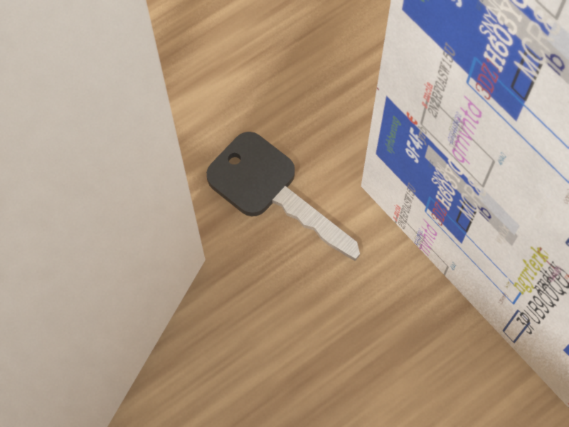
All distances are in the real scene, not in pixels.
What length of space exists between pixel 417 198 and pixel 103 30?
0.448ft

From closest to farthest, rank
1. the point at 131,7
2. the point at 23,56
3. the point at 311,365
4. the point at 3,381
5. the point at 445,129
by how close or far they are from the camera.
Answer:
the point at 23,56 → the point at 131,7 → the point at 3,381 → the point at 445,129 → the point at 311,365

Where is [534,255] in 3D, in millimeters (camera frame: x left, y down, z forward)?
(-60, 10, 249)

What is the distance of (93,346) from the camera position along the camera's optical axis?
24.5cm

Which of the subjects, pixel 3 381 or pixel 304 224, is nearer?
pixel 3 381

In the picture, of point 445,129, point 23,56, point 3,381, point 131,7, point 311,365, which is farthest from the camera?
point 311,365

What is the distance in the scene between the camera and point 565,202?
21.9 centimetres

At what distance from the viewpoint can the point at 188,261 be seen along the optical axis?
11.47 inches

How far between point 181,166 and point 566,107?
92 millimetres

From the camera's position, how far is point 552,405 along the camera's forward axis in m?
0.296

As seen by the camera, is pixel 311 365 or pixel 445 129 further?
pixel 311 365

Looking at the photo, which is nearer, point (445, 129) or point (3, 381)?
point (3, 381)

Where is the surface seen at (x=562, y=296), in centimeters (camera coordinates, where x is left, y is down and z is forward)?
(-6.7, 2.0, 25.0)

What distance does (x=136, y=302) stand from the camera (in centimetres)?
26.2

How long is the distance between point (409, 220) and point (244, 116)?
65mm

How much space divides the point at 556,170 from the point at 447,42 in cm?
3.5

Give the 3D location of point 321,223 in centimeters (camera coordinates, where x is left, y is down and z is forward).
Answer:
(-1.1, 0.3, 31.4)

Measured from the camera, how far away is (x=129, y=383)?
29.2 centimetres

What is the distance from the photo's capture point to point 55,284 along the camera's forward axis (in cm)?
20.3

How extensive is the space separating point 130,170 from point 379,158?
98 millimetres

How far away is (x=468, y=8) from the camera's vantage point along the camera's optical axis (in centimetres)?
20.1

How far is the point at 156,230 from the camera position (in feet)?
0.820
